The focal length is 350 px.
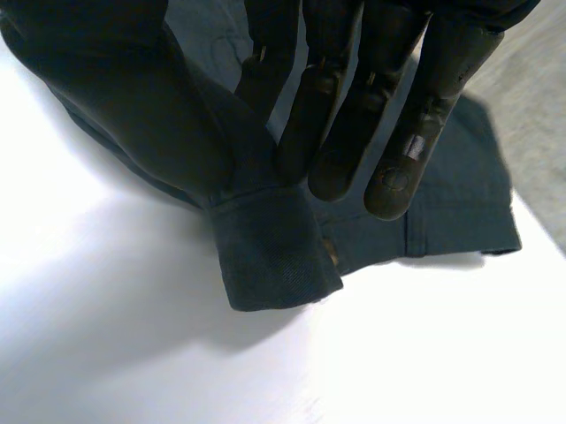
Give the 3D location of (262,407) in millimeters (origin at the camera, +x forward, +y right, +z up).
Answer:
(161, -8, -93)

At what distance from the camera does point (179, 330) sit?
6.23 inches

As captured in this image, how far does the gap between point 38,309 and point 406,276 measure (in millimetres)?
228

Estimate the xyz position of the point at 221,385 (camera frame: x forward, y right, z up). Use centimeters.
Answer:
(15.7, -2.6, -8.0)

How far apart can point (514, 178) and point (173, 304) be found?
0.614m

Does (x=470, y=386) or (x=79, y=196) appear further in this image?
(x=470, y=386)

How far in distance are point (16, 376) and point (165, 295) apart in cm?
6.0

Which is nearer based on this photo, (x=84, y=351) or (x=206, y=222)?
(x=84, y=351)

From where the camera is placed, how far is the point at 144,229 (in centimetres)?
17.1

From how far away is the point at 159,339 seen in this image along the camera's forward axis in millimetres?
153

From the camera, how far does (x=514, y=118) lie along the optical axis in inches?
22.31

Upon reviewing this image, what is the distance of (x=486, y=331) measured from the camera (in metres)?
0.290

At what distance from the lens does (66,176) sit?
16.5 centimetres

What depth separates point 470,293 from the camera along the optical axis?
0.302 m

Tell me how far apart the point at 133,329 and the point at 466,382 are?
23.0 centimetres

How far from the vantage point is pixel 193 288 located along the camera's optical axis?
0.170 meters
